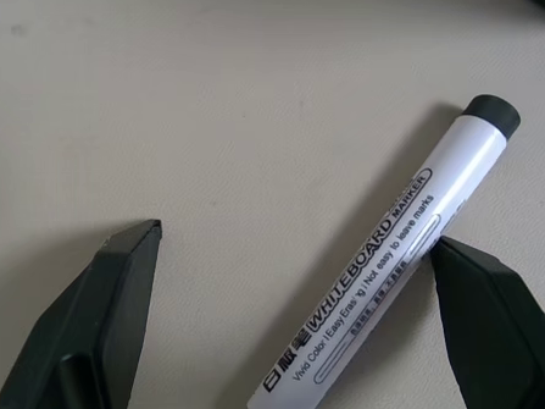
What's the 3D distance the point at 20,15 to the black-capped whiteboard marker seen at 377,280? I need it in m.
About 0.115 m
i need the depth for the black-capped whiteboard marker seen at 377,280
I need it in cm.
About 11.5 cm
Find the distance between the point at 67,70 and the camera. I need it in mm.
About 124 mm
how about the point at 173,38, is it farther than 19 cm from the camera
No
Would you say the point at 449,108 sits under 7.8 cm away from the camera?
No
